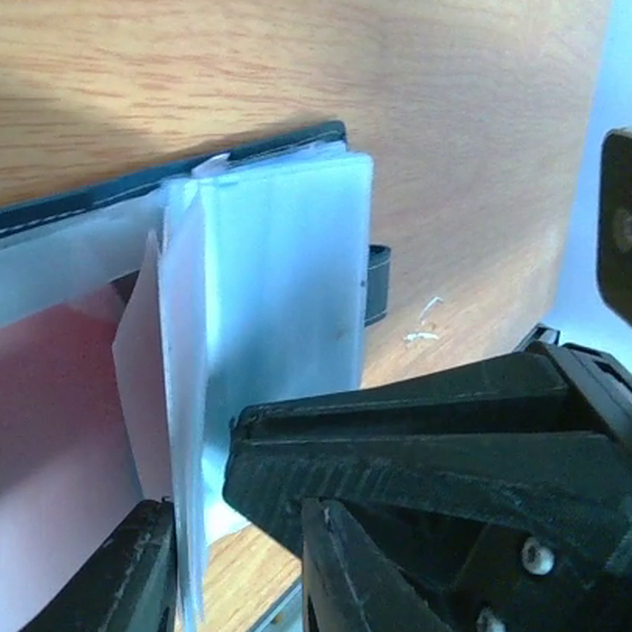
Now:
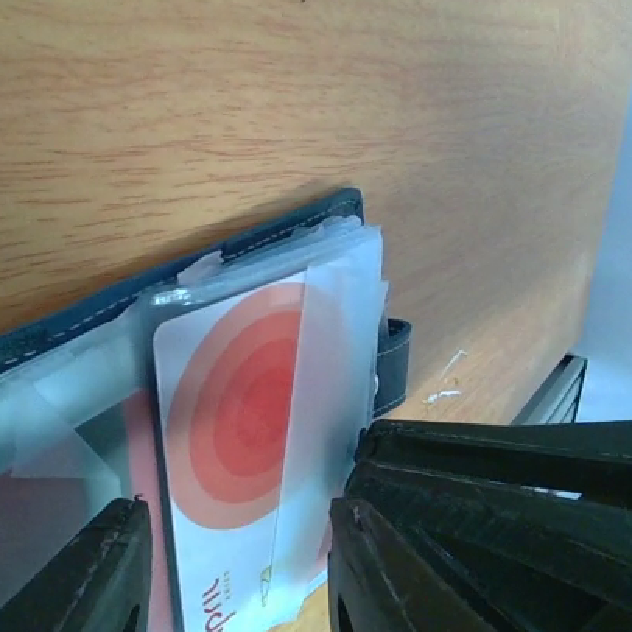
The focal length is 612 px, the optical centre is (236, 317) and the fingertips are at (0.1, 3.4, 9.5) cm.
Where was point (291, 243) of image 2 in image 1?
[286, 155]
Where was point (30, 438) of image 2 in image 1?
[79, 279]
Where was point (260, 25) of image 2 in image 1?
out of view
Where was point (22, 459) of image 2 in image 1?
[74, 295]
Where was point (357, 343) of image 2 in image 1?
[345, 252]
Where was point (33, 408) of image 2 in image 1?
[81, 256]
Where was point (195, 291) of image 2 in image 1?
[208, 181]
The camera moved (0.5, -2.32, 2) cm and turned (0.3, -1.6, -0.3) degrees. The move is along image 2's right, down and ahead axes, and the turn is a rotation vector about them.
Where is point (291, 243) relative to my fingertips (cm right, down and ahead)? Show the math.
Same point in image 1: (286, 155)
Lens distortion: small
Corrected for the turn = (286, 155) rotated by (-0.3, 1.6, 0.3) degrees = (304, 158)
Disparity in y = 158 - 243 = -85 px
Pixels from centre = 158 - 317 = -159 px
Depth = (focal length * move down - pixels from centre * move ahead) / disparity = (612 * (-2.32) - (-159) * 2) / (-85) = (-1419.84 - (-318)) / (-85) = -1101.84 / (-85) = 13.0 cm
Right of the camera = (x - centre x) * depth / focal length = (291 - 236) * 13.0 / 612 = 1.2 cm
Down from the camera = (y - centre y) * depth / focal length = (243 - 317) * 13.0 / 612 = -1.6 cm
From the fingertips = (right, down, depth) - fingertips = (1.2, -1.6, 13.0) - (0.1, 3.4, 9.5) = (1.1, -5.0, 3.5) cm
Would the fingertips close on that exact spot? no
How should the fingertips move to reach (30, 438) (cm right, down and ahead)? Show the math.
Same point in image 1: (79, 279)
Lens distortion: small
Corrected for the turn = (79, 279) rotated by (-0.3, 1.6, 0.3) degrees = (97, 282)
Disparity in y = 282 - 438 = -156 px
Pixels from centre = 282 - 317 = -35 px
Depth = (focal length * move down - pixels from centre * move ahead) / disparity = (612 * (-2.32) - (-35) * 2) / (-156) = (-1419.84 - (-70)) / (-156) = -1349.84 / (-156) = 8.7 cm
Right of the camera = (x - centre x) * depth / focal length = (30 - 236) * 8.7 / 612 = -2.9 cm
Down from the camera = (y - centre y) * depth / focal length = (438 - 317) * 8.7 / 612 = 1.7 cm
From the fingertips = (right, down, depth) - fingertips = (-2.9, 1.7, 8.7) - (0.1, 3.4, 9.5) = (-3.0, -1.7, -0.8) cm
Would the fingertips close on that exact spot? no
